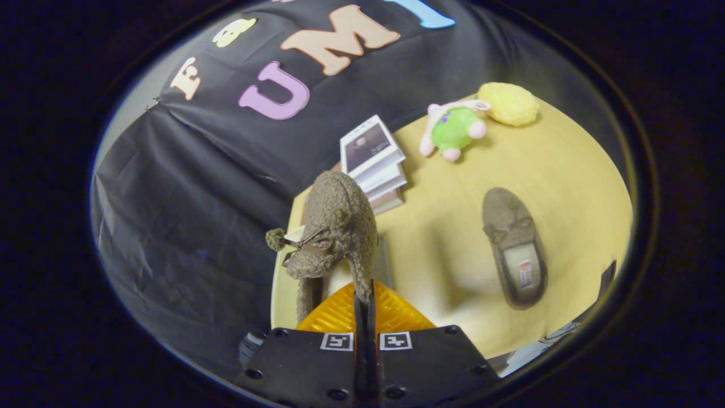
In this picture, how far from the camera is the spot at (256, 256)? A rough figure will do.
843 millimetres

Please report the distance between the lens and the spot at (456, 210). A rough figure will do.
365 millimetres

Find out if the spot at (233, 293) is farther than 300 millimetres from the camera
yes

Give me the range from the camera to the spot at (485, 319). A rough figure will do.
208 millimetres

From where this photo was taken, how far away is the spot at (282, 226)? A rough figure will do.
1021 millimetres

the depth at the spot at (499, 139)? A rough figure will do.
366 millimetres

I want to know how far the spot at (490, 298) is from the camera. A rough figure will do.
225 millimetres

